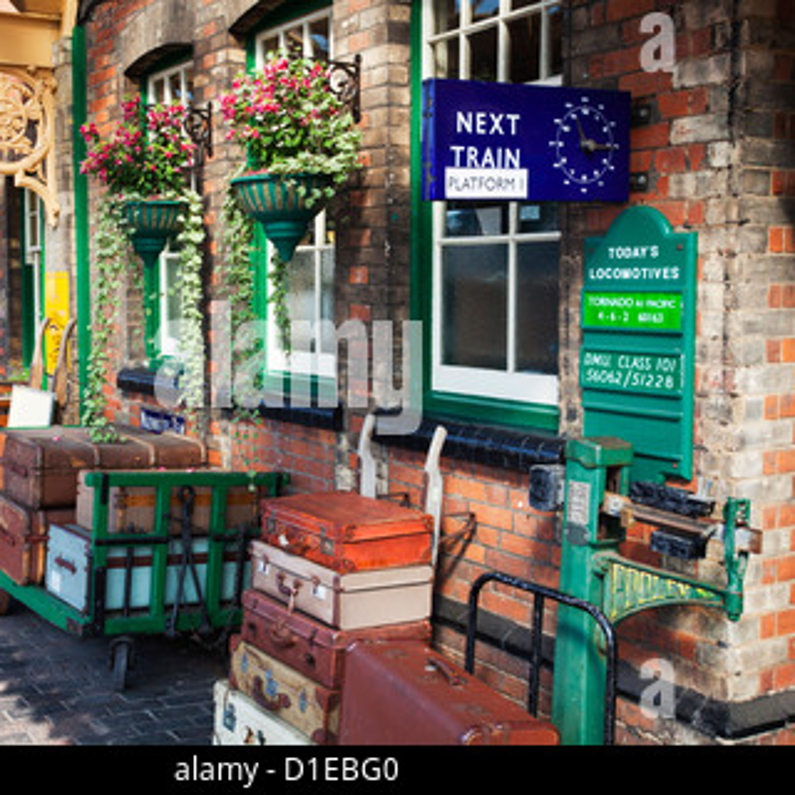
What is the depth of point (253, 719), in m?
4.527
